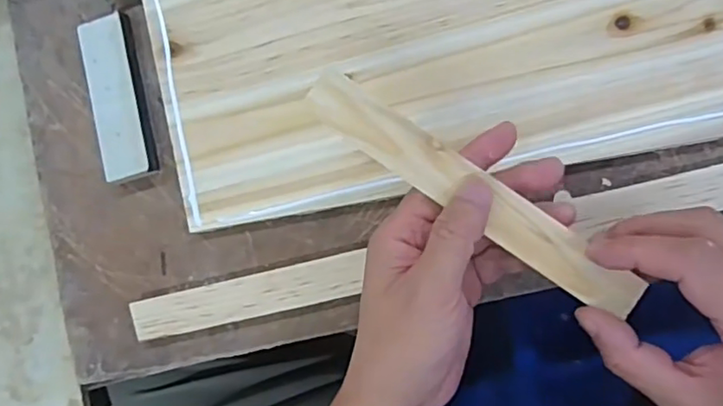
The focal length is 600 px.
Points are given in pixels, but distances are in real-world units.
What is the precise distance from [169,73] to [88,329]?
0.605ft

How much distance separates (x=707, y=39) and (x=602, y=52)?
63mm

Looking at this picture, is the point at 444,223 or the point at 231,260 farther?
the point at 231,260

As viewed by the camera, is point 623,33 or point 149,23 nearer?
point 623,33

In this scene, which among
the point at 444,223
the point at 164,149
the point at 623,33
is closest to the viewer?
the point at 444,223

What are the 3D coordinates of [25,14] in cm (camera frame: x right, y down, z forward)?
(-24.2, -13.6, 43.2)

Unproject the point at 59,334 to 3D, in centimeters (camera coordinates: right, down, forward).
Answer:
(-21.3, 9.3, 42.2)

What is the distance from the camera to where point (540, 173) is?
318 millimetres

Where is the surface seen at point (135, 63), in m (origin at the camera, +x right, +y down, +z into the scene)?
(-0.155, -0.096, 0.411)

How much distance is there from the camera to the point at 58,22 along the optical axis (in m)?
0.426

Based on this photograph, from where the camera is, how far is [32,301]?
431 mm

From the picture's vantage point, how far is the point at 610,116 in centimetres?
37.1

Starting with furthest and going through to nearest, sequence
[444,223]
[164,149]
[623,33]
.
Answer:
[164,149]
[623,33]
[444,223]

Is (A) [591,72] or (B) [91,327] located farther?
(B) [91,327]

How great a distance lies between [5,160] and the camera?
0.437 metres

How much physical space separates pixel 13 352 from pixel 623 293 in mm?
411

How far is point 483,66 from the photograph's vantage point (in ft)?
1.256

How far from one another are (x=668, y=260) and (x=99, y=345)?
0.357 m

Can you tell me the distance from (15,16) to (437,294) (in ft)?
1.204

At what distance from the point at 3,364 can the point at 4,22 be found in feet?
0.816

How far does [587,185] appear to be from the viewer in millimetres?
377

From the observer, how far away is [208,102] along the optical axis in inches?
15.85

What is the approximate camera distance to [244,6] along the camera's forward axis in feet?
1.321
